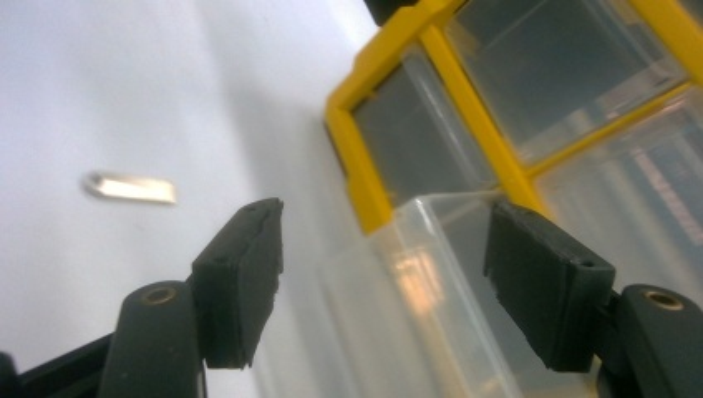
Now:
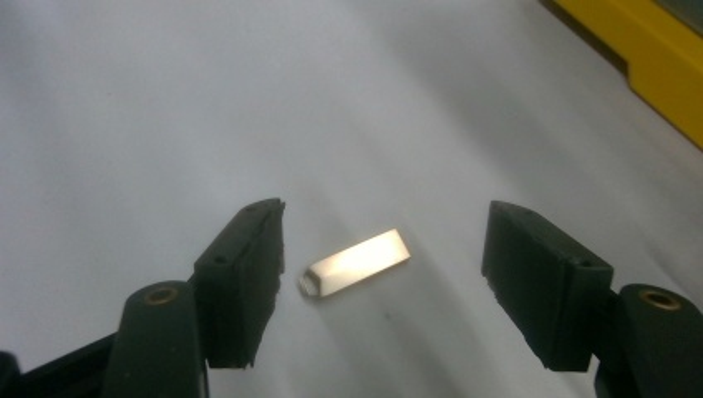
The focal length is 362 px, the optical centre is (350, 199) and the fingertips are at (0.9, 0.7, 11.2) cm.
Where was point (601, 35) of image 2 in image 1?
[341, 154]
